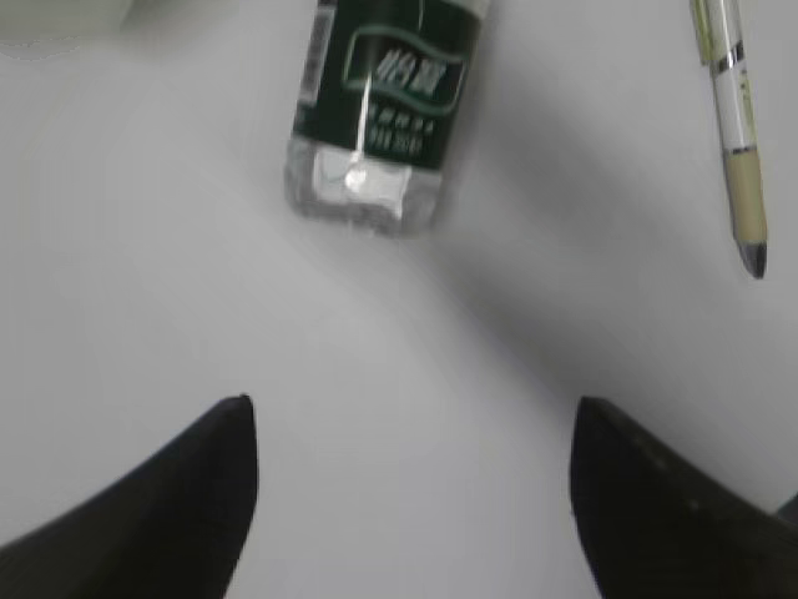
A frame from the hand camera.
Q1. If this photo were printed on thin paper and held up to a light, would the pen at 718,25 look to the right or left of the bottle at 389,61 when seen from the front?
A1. right

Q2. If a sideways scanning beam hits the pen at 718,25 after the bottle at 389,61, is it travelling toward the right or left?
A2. right

